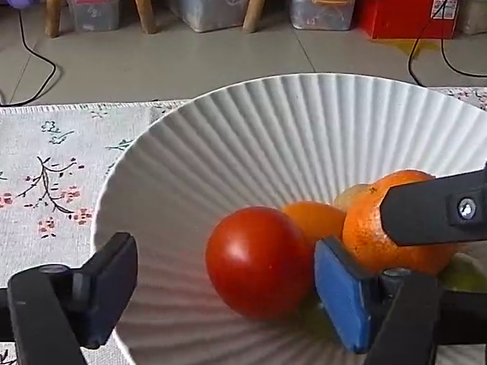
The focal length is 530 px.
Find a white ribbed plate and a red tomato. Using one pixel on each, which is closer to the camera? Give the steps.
White ribbed plate: pixel (291, 136), depth ≈ 24.9 cm
Red tomato: pixel (259, 259), depth ≈ 16.0 cm
Comparison: 16.0 < 24.9
Closer to the camera: red tomato
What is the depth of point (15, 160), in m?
0.271
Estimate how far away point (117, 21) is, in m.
1.134
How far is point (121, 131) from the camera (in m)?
0.290
